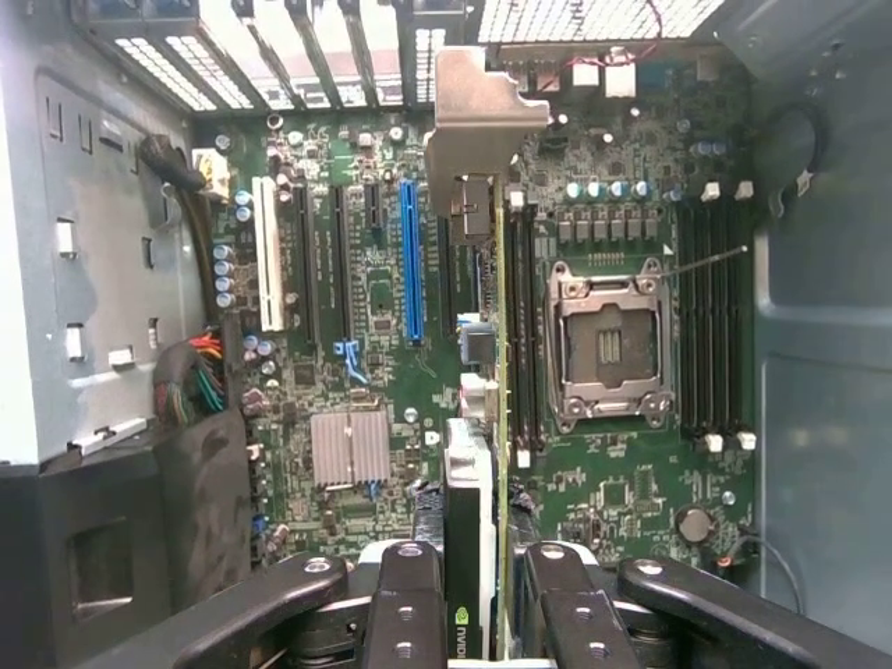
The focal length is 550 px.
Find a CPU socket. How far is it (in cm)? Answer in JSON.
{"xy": [608, 347], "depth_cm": 32.8}
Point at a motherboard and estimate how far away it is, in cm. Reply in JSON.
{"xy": [354, 293], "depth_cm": 32.2}
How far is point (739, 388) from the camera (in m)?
0.33
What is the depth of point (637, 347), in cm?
32.9
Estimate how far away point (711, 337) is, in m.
0.33
